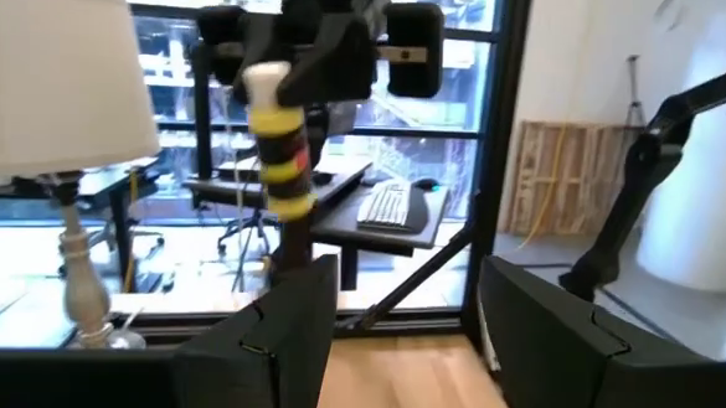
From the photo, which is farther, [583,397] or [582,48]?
[582,48]

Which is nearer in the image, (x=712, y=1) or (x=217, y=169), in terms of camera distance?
(x=217, y=169)

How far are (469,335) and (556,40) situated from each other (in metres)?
3.274

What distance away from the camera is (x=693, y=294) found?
279.1 cm

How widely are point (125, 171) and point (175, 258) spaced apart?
931 mm

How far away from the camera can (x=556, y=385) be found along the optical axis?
69 millimetres

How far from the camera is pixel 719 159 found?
265.0 centimetres

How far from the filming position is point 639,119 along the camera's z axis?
3346mm

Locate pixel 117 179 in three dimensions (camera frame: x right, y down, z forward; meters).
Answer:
(-1.232, -0.125, 2.023)

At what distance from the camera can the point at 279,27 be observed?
282 mm

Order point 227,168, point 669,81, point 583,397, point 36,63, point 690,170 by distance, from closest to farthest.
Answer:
point 583,397 < point 36,63 < point 227,168 < point 690,170 < point 669,81

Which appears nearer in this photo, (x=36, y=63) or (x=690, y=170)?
(x=36, y=63)

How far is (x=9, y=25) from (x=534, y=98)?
11.813 ft

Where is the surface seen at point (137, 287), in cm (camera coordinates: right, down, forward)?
(-134.9, 49.6, 241.2)

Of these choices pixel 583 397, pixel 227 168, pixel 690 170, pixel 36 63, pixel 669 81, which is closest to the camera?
pixel 583 397

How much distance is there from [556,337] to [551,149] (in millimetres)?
3895

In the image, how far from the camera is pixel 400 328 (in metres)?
0.791

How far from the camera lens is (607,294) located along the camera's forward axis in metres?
2.739

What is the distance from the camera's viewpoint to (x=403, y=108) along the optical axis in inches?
143.18

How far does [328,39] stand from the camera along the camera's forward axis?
0.831ft

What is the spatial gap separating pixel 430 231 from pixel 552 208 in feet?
9.816

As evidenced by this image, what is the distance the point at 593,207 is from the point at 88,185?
12.780 ft

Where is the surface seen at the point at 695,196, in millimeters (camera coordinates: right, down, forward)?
(2375, -54, 2790)
